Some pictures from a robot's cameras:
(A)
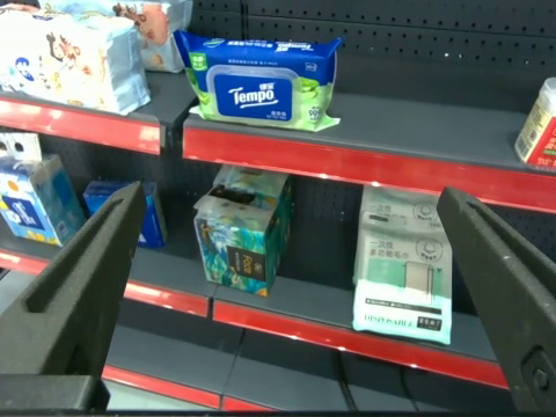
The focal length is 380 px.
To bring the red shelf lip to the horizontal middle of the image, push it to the left.
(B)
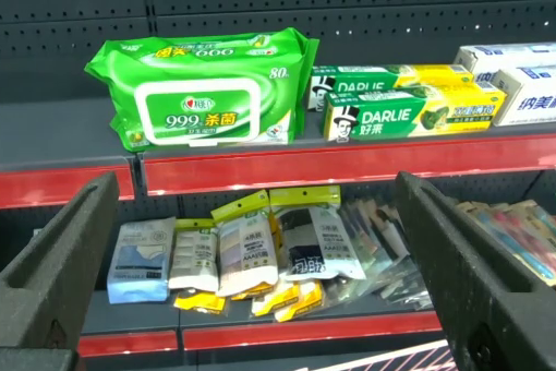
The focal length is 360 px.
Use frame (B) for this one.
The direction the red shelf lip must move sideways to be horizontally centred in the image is left.
